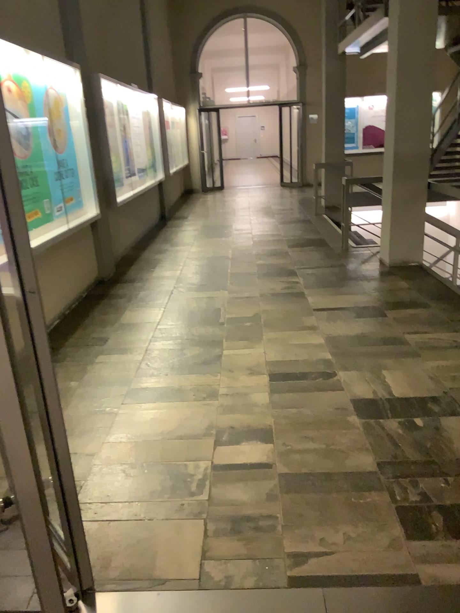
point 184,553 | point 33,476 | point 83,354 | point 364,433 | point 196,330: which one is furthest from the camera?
point 196,330

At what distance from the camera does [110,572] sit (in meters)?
1.81

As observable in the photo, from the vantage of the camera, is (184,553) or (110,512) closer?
(184,553)

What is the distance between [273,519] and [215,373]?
4.58ft

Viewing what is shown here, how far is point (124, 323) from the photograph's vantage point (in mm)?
4383

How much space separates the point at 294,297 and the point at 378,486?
2677mm

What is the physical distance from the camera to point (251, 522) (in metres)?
2.02

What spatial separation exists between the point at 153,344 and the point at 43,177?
5.74 ft

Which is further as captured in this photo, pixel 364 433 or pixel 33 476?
pixel 364 433

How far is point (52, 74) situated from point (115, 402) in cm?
300

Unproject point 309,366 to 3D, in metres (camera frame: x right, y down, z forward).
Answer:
(0.53, 0.44, 3.35)

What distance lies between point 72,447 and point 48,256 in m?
2.13

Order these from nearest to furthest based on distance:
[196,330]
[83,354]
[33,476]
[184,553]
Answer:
[33,476], [184,553], [83,354], [196,330]

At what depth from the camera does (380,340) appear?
3697 millimetres

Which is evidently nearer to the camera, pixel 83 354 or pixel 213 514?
pixel 213 514

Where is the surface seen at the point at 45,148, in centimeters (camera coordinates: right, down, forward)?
(-155, -128, 429)

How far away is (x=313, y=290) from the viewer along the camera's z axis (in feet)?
16.0

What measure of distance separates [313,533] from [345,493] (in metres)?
0.28

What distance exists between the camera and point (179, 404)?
2.97 m

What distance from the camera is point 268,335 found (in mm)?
3898

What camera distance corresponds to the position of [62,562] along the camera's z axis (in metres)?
1.69

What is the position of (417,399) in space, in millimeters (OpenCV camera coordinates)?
(1059, 565, 2869)

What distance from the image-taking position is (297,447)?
2.49 meters
